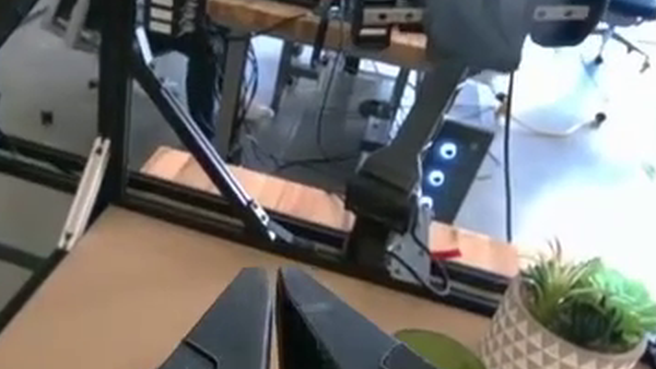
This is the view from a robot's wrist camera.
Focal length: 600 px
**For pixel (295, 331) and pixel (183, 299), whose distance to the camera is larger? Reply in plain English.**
Depth comparison of pixel (295, 331) and pixel (183, 299): the farther is pixel (183, 299).

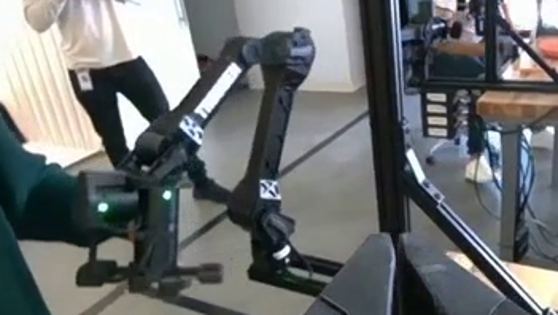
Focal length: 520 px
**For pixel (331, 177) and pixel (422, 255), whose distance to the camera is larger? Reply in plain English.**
Depth comparison of pixel (331, 177) and pixel (422, 255): the farther is pixel (331, 177).

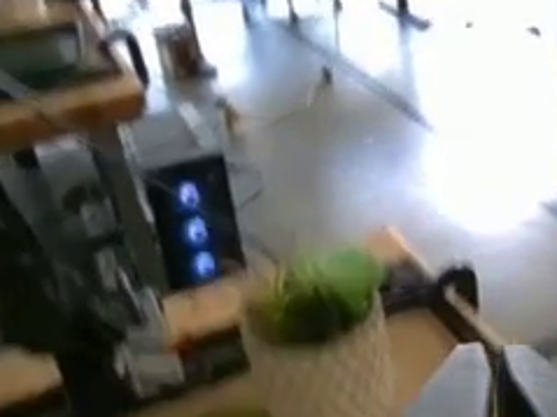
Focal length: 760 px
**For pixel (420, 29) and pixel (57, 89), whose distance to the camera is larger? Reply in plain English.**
Depth comparison of pixel (420, 29) and pixel (57, 89): the farther is pixel (420, 29).

